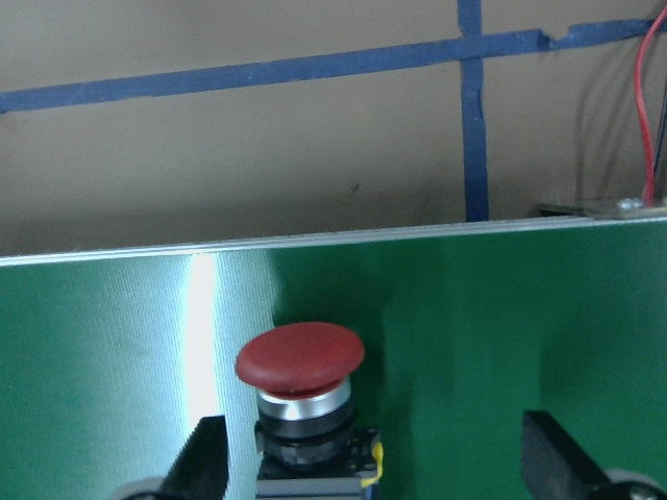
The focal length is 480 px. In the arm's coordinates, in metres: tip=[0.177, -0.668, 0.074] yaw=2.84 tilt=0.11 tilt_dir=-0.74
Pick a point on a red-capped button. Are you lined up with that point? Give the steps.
Red-capped button: at (295, 359)
Going straight down, the gripper lands at: (371, 424)
Error right in the image ≈ -0.021 m
Error up in the image ≈ 0.027 m
Image right, in the arm's axes = (cos(yaw), sin(yaw)) = (cos(2.84), sin(2.84)) = (-0.955, 0.297)
Image up, in the arm's axes = (-sin(yaw), cos(yaw)) = (-0.297, -0.955)
Move = error right × image right + error up × image up = -0.021 × (-0.955, 0.297) + 0.027 × (-0.297, -0.955) = (0.012, -0.032) m
Target = tip + move = (0.177, -0.668) + (0.012, -0.032) = (0.189, -0.700) m
Length of the move = √(0.012² + (-0.032)²) = 0.034 m
Lined up (within 0.02 m)? 0.034 ≥ 0.02, so no
